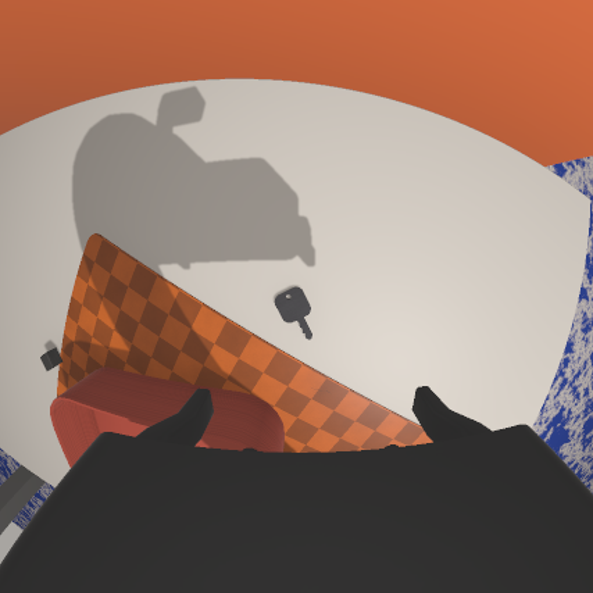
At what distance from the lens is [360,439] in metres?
0.249

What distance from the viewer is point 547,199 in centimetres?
19.8

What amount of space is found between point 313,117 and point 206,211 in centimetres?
12.0

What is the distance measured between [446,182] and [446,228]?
0.136 feet

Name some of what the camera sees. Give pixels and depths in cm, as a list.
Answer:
- cube (52, 358): 23.4 cm
- key (295, 308): 22.6 cm

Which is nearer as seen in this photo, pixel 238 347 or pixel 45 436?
pixel 238 347

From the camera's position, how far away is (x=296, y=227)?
21.8 cm

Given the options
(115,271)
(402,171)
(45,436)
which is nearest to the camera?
(402,171)

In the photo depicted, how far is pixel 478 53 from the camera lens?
0.478ft

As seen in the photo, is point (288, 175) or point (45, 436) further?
point (45, 436)

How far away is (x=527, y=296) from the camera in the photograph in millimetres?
218

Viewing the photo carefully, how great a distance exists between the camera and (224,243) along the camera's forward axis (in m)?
0.223

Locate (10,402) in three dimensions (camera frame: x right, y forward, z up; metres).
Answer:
(-0.507, 0.277, -0.168)

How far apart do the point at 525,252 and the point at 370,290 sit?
0.570 ft

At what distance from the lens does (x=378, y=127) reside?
200 millimetres

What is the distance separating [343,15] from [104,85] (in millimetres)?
345

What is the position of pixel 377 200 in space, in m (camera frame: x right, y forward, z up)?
(0.065, 0.212, 0.079)

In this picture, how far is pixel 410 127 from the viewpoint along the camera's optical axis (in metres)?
0.198
